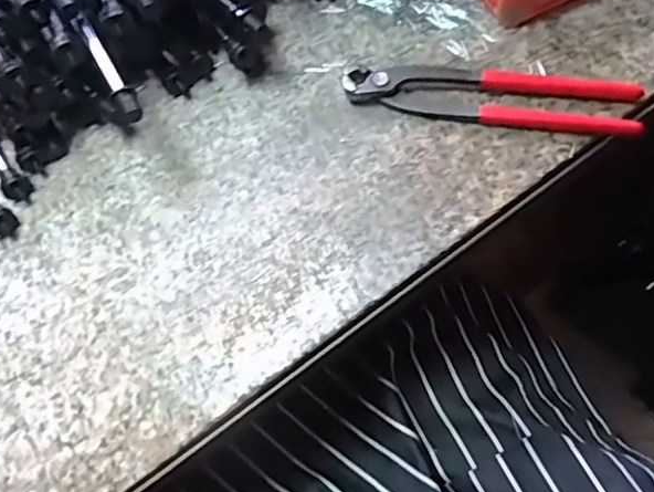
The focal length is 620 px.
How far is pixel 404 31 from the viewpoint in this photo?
451 millimetres

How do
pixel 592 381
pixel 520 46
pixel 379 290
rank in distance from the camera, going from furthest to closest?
1. pixel 592 381
2. pixel 520 46
3. pixel 379 290

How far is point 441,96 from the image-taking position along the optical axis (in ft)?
1.414

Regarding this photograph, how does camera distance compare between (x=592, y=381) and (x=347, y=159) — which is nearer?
(x=347, y=159)

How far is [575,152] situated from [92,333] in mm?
336

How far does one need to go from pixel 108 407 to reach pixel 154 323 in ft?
0.183

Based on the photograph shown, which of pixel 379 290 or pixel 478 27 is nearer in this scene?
pixel 379 290

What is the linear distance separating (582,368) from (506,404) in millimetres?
731

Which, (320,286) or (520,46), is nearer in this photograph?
(320,286)

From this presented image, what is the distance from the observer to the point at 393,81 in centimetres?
42.3

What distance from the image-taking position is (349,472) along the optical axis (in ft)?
1.613

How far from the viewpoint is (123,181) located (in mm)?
436

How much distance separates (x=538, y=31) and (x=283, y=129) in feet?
0.648

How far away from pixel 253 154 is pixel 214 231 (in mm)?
61

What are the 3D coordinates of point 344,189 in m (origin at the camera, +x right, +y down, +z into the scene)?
(0.012, -0.038, 0.416)

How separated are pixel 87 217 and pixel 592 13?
38.4cm

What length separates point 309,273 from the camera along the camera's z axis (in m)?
0.401

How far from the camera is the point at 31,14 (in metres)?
0.378

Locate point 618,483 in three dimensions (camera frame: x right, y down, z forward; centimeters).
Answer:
(21.5, 17.5, 45.7)

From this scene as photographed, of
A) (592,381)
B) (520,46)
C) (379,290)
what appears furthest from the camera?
(592,381)

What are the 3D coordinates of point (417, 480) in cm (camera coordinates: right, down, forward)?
(6.7, 17.4, 46.6)

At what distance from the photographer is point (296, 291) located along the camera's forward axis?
398 mm

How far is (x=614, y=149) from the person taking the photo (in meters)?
1.019
